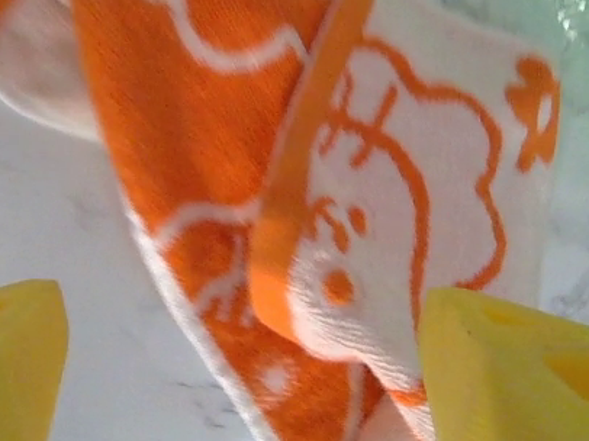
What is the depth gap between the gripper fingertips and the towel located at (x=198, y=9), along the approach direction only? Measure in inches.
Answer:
About 4.3 in
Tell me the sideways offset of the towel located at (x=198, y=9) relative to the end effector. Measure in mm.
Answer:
Left 16 mm
